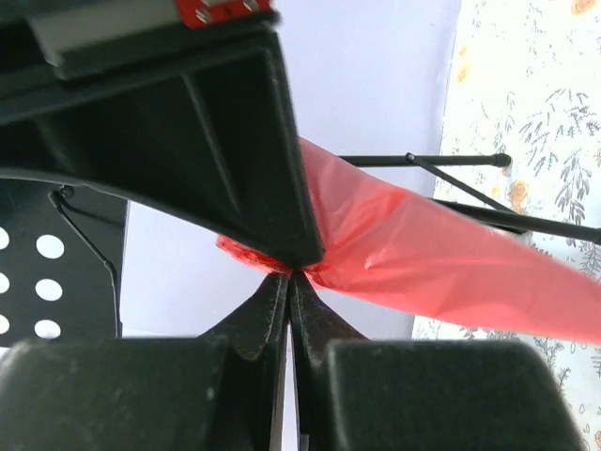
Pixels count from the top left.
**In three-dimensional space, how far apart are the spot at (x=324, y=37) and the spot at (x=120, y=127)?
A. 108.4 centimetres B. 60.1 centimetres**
B. 60.1 centimetres

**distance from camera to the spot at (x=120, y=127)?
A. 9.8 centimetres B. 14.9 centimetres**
A. 9.8 centimetres

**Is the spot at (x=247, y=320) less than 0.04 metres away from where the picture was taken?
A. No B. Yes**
A. No

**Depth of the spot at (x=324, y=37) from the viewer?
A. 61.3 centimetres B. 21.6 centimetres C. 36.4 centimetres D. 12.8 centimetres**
A. 61.3 centimetres

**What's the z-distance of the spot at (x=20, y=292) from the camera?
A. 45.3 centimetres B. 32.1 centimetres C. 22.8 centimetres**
B. 32.1 centimetres

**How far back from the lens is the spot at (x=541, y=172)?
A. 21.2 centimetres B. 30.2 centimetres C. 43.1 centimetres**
C. 43.1 centimetres

